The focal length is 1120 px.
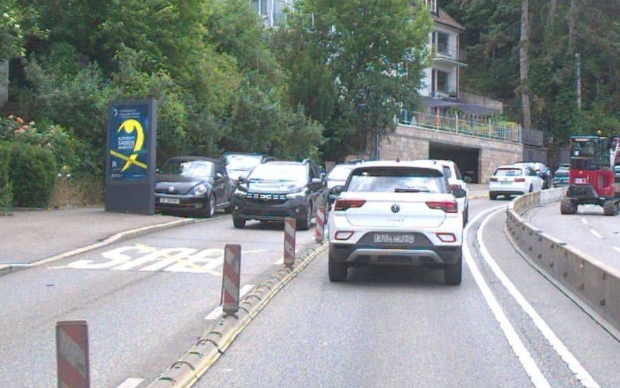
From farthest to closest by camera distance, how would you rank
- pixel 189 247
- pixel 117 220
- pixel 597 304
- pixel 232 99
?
pixel 232 99 → pixel 117 220 → pixel 189 247 → pixel 597 304

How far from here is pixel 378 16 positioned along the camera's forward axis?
56.3 metres

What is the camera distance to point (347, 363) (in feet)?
28.6

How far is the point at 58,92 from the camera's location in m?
28.9

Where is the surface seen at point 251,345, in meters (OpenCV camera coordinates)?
(-0.48, 1.21, 9.50)

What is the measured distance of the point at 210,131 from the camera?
36704 mm

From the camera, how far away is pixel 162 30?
108ft

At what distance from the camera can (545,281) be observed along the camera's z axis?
15.3m

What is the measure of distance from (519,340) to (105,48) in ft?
78.8

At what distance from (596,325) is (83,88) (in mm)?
21143

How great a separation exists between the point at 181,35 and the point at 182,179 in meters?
6.66

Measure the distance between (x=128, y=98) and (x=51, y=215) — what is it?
6.28 metres

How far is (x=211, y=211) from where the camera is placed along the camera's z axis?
94.8 feet

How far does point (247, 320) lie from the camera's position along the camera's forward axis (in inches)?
421

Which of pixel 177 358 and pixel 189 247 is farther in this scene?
pixel 189 247

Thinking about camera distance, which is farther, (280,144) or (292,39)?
(292,39)

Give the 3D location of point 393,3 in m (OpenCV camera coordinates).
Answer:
(4.17, -9.17, 56.14)

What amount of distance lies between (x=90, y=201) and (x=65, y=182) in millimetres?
1426

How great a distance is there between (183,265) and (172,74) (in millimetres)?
20710

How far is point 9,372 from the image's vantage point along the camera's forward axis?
8369mm

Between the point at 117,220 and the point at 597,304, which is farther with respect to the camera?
the point at 117,220

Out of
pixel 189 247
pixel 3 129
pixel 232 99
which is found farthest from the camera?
pixel 232 99

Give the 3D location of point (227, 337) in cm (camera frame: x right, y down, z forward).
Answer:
(-69, 116, 967)
